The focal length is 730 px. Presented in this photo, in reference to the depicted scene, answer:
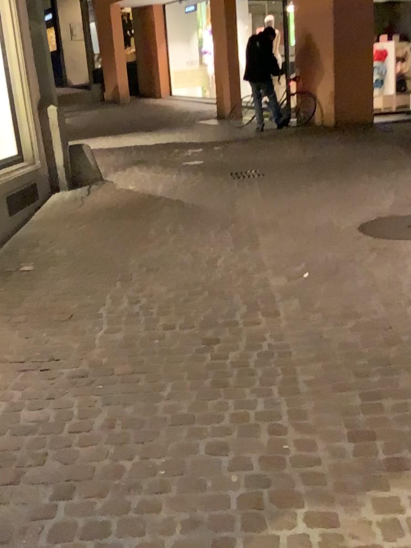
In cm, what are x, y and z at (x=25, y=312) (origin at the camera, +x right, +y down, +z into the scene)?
(-101, 22, 413)

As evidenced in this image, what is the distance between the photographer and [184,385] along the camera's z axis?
10.2 ft

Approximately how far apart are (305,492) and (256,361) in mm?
1056

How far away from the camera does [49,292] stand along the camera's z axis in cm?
446

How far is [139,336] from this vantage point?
12.1 ft

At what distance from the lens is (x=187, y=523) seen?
7.17 feet

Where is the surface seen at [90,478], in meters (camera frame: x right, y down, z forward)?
(-0.39, 0.70, 2.46)

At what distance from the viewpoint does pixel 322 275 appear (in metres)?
4.43

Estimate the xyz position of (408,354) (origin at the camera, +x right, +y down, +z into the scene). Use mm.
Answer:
(904, 358, 3236)

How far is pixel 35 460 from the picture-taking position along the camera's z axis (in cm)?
259

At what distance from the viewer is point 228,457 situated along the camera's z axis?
2.54m

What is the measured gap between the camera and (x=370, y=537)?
6.77ft

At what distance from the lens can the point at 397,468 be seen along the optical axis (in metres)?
2.39
